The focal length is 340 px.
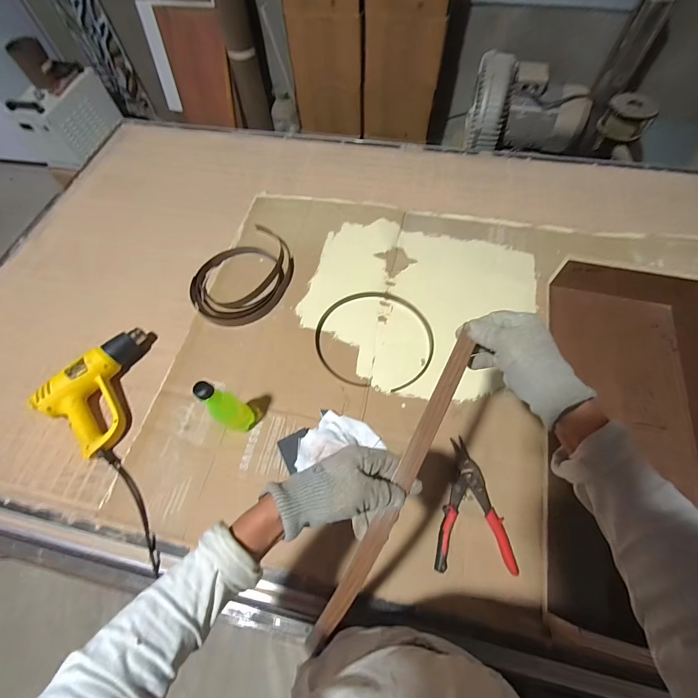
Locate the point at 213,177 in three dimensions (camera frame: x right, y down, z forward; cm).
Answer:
(-42.0, -53.1, 105.9)

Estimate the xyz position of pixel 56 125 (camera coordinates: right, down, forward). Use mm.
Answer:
(-1420, -1088, 1666)

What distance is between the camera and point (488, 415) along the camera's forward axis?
2.368 ft

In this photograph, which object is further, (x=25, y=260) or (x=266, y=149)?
(x=266, y=149)

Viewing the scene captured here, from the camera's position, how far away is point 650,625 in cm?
29.6

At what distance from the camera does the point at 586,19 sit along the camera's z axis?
5.073 ft

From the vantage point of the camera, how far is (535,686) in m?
0.575

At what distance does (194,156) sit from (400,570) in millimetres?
1257

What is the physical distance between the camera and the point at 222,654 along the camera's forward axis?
43.36 inches

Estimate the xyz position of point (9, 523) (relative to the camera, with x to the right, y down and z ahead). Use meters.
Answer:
(-0.729, 0.375, 0.735)

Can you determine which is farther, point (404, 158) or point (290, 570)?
point (404, 158)

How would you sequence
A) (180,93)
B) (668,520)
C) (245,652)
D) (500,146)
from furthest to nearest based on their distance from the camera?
(180,93)
(500,146)
(245,652)
(668,520)

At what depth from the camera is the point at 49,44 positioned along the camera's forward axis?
1818 mm

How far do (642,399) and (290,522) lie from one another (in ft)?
2.481

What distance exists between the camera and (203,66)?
1765mm

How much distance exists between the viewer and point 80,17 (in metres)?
1.739

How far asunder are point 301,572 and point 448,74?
2.182m

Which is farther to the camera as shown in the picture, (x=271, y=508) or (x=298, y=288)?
(x=298, y=288)

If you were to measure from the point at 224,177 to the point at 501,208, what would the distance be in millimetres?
848

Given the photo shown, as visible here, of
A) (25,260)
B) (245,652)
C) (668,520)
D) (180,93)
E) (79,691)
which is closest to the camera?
(79,691)

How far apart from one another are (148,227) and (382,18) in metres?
1.299

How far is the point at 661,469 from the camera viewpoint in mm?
645

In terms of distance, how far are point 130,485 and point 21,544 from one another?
0.343 metres
